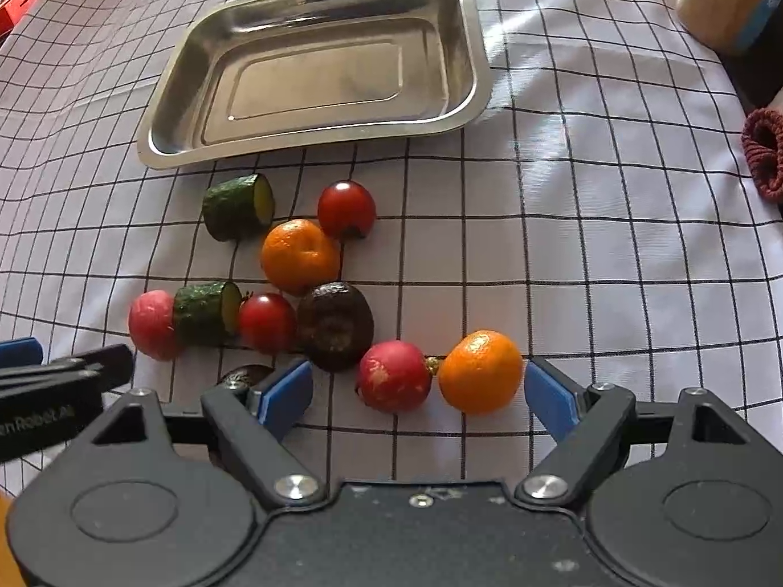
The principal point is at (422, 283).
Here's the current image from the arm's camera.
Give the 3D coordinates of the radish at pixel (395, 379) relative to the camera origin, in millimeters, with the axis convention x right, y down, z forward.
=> (-12, 52, 189)
